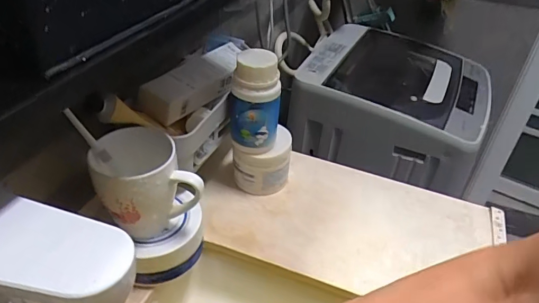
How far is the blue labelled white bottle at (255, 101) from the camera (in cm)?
53.1
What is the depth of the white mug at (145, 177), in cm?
43.5
